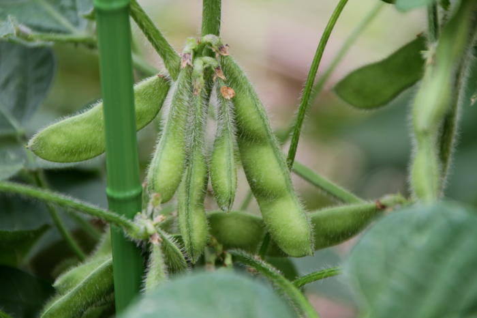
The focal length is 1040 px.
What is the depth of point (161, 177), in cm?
23.3
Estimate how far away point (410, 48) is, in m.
0.275
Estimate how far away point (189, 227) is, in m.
0.239
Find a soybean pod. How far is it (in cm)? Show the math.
Location: (267, 168)
Edges: (222, 46), (300, 254)
Size in pixels = sqrt((300 - 222)^2 + (254 - 46)^2) = 222 px
Physical size ≈ 5.3 cm
Depth = focal length * physical size / size in pixels = 1040 * 5.3 / 222 = 24.8 cm
